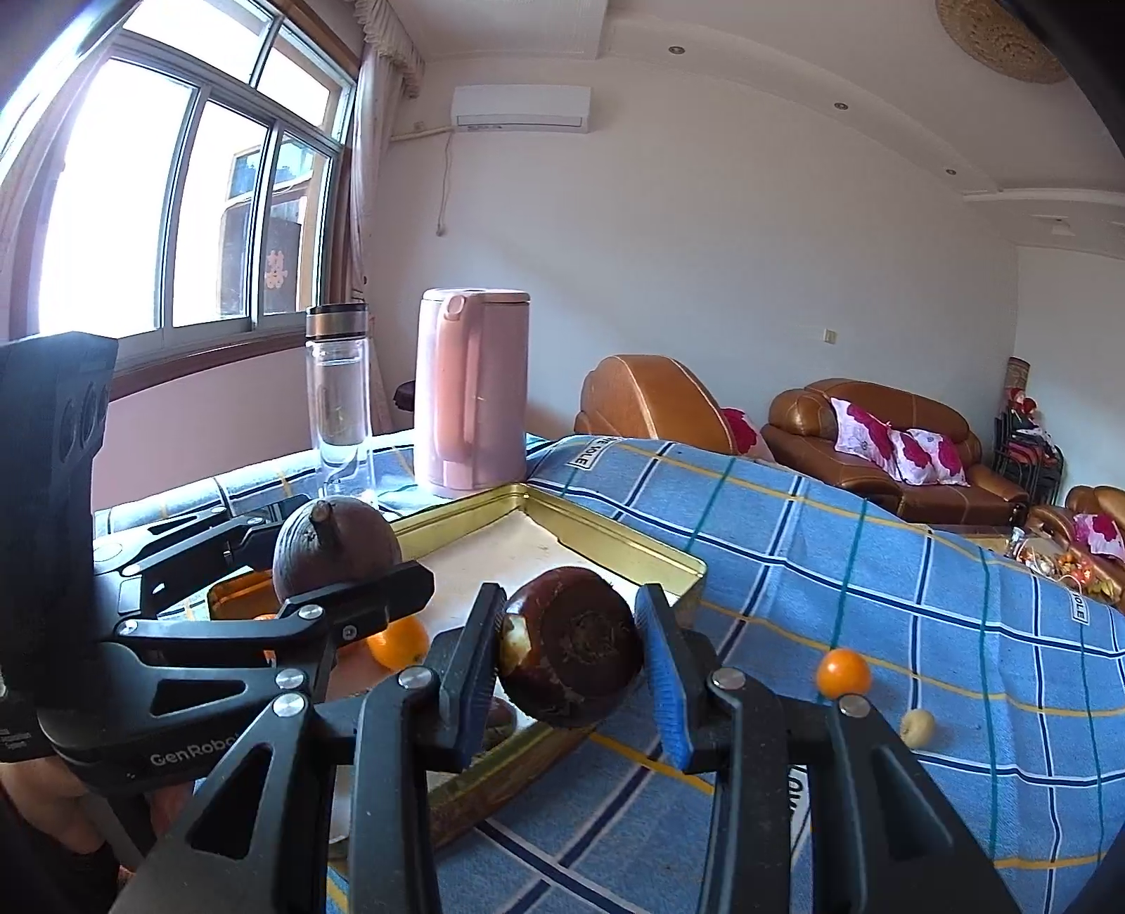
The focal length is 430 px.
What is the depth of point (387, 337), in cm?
235.1
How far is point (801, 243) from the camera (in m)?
2.149
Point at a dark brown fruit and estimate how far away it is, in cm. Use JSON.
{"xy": [571, 655], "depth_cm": 9.4}
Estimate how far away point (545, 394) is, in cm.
251.6
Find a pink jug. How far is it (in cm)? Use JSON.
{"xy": [470, 382], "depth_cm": 38.9}
